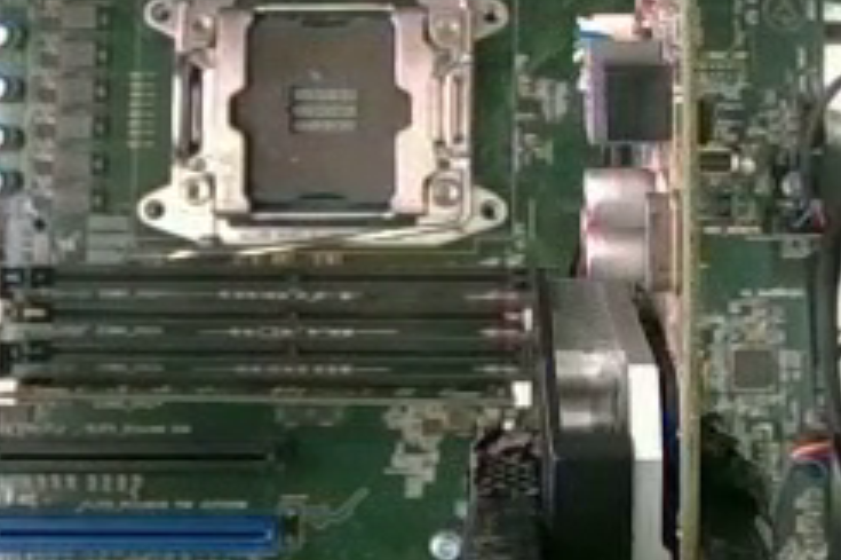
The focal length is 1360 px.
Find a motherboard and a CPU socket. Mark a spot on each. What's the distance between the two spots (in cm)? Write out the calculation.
Motherboard: at (214, 118), depth ≈ 37.8 cm
CPU socket: at (327, 91), depth ≈ 38.3 cm
Gap across the image ≈ 3.2 cm
Depth gap = 38.3 - 37.8 = 0.5 cm
Total distance = √(gap across the image² + depth gap²) = √(3.2² + 0.5²) = 3.2 cm
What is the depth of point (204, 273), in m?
0.376
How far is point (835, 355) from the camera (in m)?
0.377
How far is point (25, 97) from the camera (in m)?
0.381
